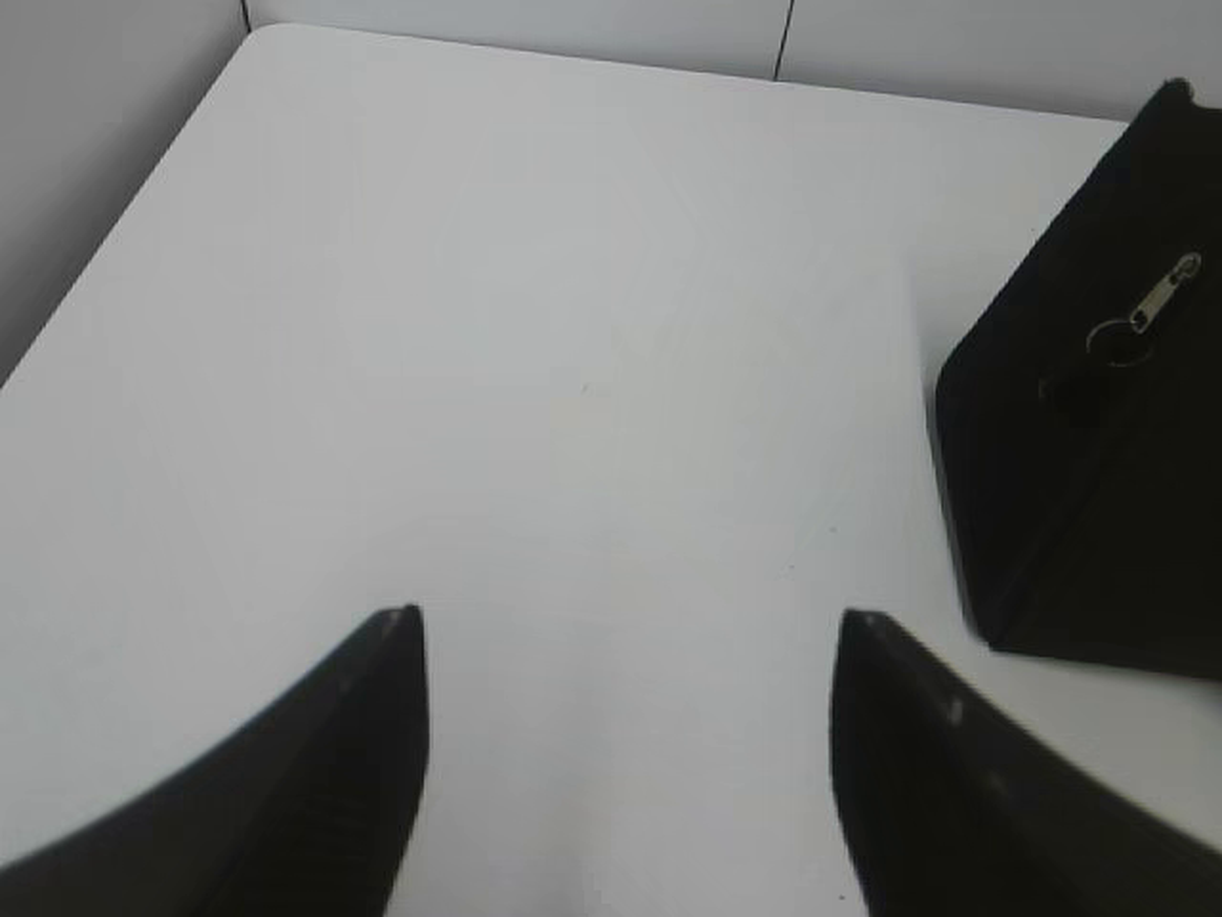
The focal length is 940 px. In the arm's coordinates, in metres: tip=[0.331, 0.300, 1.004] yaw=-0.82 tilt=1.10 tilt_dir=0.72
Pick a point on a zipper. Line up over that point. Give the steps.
Zipper: pixel (1150, 308)
Going straight down, the gripper lands: below the picture
Gap right in the picture ≈ 0.181 m
Gap up in the picture ≈ 0.184 m
Picture right, in the arm's axes = (cos(yaw), sin(yaw)) = (cos(-0.82), sin(-0.82)) = (0.682, -0.731)
Picture up, in the arm's axes = (-sin(yaw), cos(yaw)) = (0.731, 0.682)
Move = gap right × picture right + gap up × picture up = 0.181 × (0.682, -0.731) + 0.184 × (0.731, 0.682) = (0.258, -0.007) m
Goal = tip + move = (0.331, 0.300) + (0.258, -0.007) = (0.589, 0.293) m
Length of the move = √(0.258² + (-0.007)²) = 0.258 m
Lined up to begin with (within 0.02 m)? 0.258 ≥ 0.02, so no
